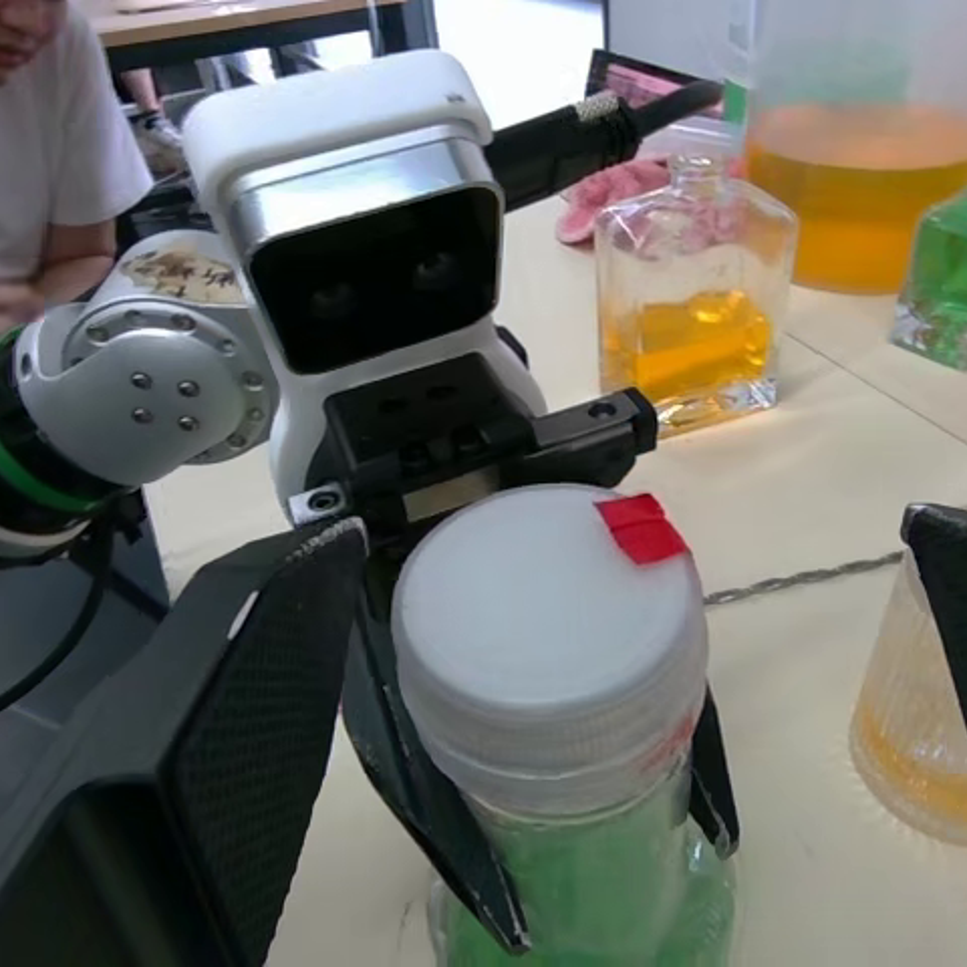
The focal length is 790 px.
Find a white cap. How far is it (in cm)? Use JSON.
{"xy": [553, 655], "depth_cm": 9.6}
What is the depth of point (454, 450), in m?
0.149
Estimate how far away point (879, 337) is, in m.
0.517
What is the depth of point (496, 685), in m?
0.093
